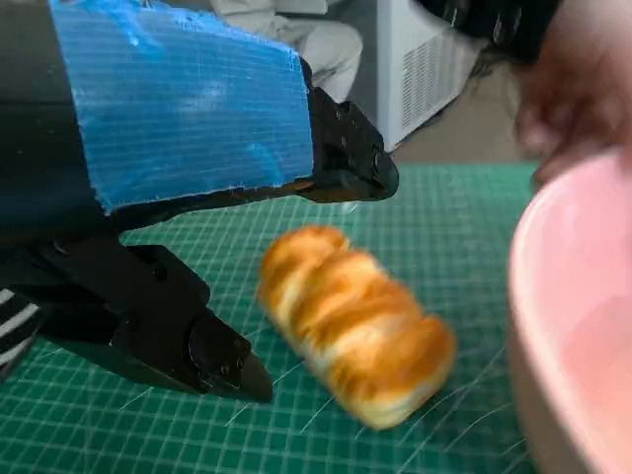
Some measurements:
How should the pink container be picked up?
Grip it gently by the rim or side and keep it level.
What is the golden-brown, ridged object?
It is a loaf of bread, possibly a toy one.
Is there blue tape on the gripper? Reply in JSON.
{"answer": "yes"}
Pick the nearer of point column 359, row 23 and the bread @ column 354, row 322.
the bread @ column 354, row 322
